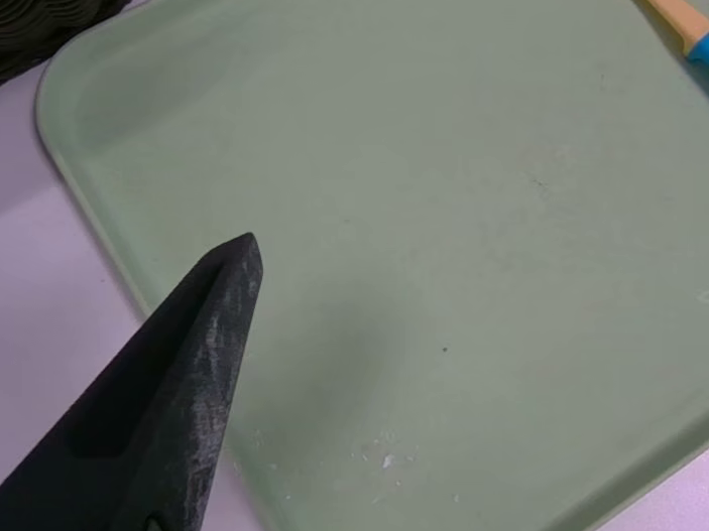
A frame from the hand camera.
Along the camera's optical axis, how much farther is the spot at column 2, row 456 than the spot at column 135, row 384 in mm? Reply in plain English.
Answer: That's about 171 mm.
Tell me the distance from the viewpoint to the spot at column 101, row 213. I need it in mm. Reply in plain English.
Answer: The spot at column 101, row 213 sits about 273 mm away.
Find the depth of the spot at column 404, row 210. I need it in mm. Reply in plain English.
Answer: Somewhere near 267 mm.
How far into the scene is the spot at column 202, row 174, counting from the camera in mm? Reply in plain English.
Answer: 274 mm or so.
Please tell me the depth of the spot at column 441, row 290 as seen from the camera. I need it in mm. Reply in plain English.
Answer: About 260 mm from the camera.
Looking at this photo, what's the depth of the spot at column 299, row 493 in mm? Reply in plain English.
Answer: Somewhere near 249 mm.
